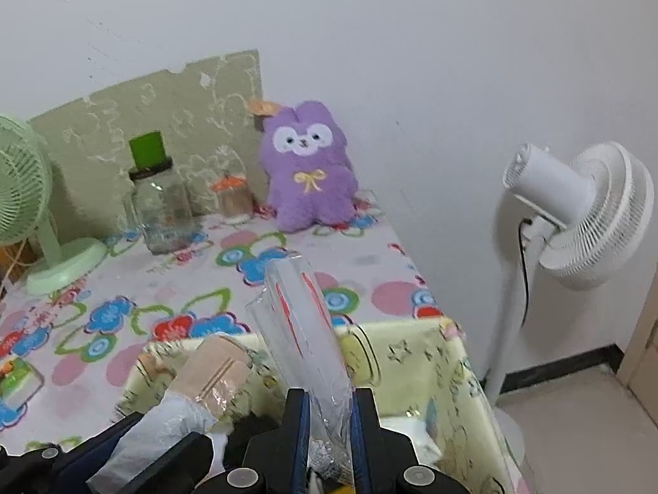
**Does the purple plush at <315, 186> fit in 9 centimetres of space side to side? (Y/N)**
N.

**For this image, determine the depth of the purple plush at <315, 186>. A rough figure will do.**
Approx. 22 inches.

